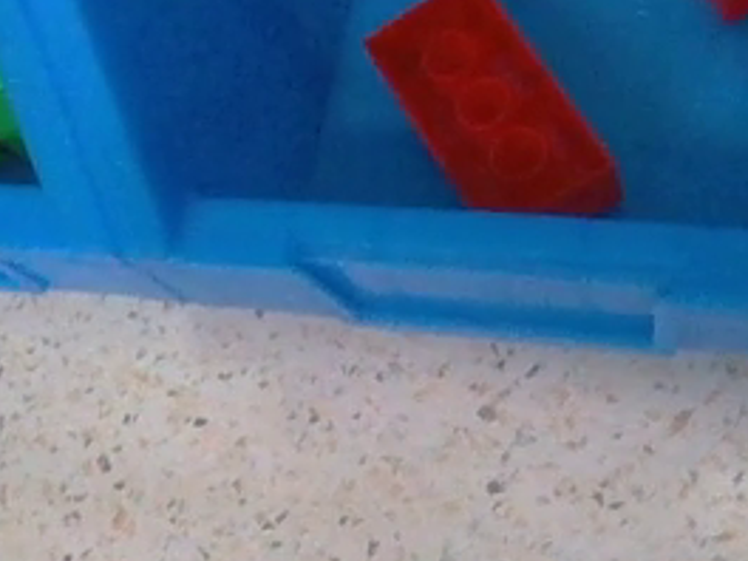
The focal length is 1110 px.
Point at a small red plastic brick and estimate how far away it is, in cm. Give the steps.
Location: (514, 145)
Opposite edges: (438, 157), (554, 80)
Apparent span = √((554 - 438)² + (157 - 80)²) = 139 px
Actual span ≈ 3.1 cm
Distance from the camera = focal length · actual span / apparent span = 1110 · 3.1 / 139 = 24.8 cm
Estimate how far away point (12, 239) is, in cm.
24.3
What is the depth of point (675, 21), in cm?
26.8
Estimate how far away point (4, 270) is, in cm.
26.2
